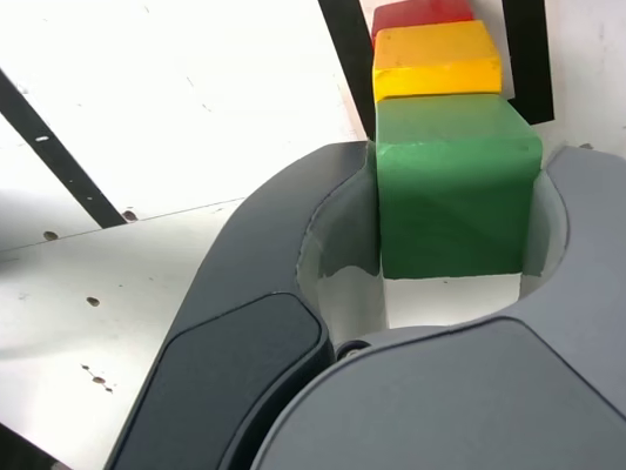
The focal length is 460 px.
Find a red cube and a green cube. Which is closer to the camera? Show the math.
Red cube: at (419, 13), depth ≈ 19.5 cm
Green cube: at (452, 194), depth ≈ 10.5 cm
Comparison: 10.5 < 19.5
Closer to the camera: green cube
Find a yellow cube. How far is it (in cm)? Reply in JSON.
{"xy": [437, 58], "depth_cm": 13.8}
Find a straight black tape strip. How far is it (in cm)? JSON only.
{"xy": [53, 146], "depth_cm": 26.2}
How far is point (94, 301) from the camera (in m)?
0.347
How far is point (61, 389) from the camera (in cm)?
43.0
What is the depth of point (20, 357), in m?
0.399
